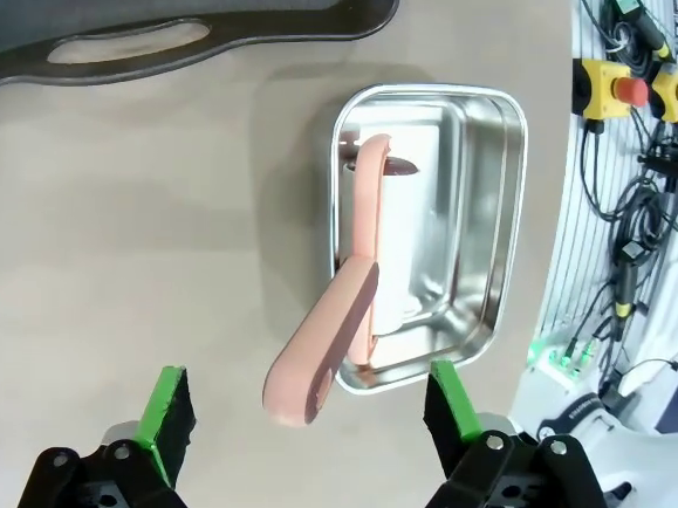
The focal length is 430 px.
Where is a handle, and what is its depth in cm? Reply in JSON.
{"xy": [301, 373], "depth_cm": 13.9}
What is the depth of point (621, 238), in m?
0.60
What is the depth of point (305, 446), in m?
0.35
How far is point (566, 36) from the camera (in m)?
0.27
